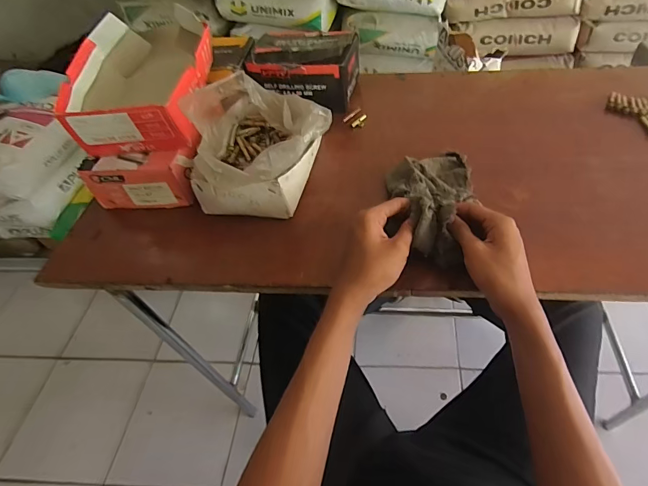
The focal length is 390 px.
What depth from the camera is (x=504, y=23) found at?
1.103 m

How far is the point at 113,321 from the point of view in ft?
4.531

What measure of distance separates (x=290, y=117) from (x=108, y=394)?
1.000 m

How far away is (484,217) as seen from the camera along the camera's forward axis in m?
0.410

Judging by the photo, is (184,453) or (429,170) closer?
(429,170)

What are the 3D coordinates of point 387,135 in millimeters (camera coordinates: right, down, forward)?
(107, -179, 619)

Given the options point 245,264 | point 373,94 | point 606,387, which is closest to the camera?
point 245,264

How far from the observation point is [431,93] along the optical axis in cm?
67.7

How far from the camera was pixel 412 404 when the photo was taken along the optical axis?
2.533 feet

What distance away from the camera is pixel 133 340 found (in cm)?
143.6

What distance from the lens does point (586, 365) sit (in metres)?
0.615

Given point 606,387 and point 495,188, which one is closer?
point 495,188

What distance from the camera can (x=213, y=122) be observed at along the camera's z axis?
0.558 metres

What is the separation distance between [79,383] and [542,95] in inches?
52.80

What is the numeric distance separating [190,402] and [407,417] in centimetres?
68.2

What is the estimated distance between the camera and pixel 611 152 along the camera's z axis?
0.522 meters

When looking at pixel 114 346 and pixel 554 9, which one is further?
pixel 114 346

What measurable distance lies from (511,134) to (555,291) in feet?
0.904

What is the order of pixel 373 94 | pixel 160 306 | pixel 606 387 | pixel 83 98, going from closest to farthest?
pixel 83 98 → pixel 373 94 → pixel 606 387 → pixel 160 306

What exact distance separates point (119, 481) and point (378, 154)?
1.011 m

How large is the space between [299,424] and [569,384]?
252 millimetres

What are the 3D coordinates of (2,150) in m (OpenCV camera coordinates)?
(-0.850, -0.258, 1.139)

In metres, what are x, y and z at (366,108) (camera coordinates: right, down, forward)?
(0.079, -0.244, 0.673)
